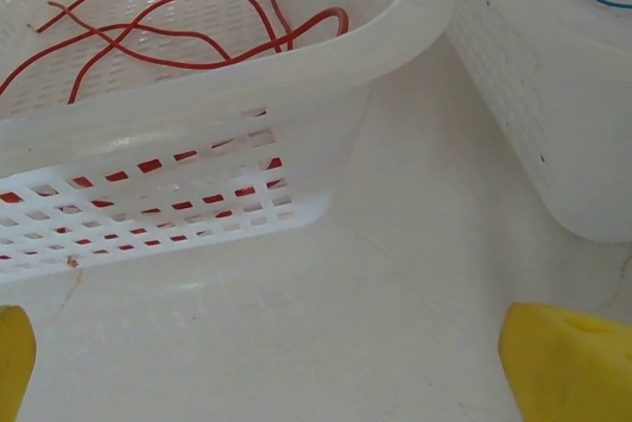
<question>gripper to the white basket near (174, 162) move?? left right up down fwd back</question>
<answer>0.9 inches to the left, 0.6 inches up and 1.7 inches forward.</answer>
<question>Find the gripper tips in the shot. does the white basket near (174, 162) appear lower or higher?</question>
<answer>Higher.</answer>
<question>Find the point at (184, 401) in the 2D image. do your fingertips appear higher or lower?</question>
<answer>Higher.</answer>
